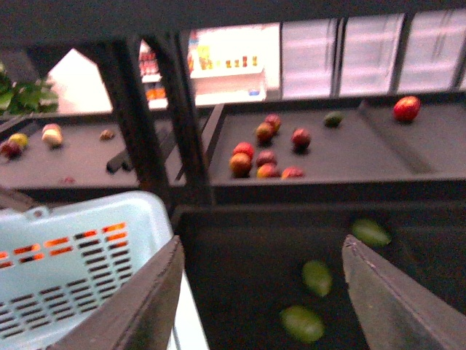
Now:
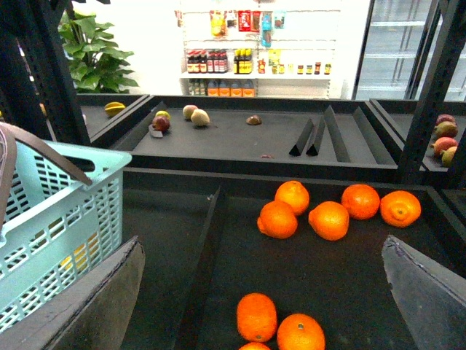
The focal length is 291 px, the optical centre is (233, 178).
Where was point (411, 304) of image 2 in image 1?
on the gripper
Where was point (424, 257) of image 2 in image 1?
on the gripper
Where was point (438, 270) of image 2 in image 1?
on the gripper
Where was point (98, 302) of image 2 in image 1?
on the gripper
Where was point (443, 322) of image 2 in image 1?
on the gripper
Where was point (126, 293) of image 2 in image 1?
on the gripper
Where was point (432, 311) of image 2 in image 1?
on the gripper
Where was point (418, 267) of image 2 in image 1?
on the gripper
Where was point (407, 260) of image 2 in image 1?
on the gripper
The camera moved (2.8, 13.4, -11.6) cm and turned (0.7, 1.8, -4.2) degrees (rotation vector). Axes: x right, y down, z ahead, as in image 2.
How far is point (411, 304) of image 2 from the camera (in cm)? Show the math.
In image 1: it moves with the camera, so can't triangulate
Depth ~ 8.4 cm
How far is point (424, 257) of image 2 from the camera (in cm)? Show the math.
In image 1: it moves with the camera, so can't triangulate
Depth ~ 8.4 cm
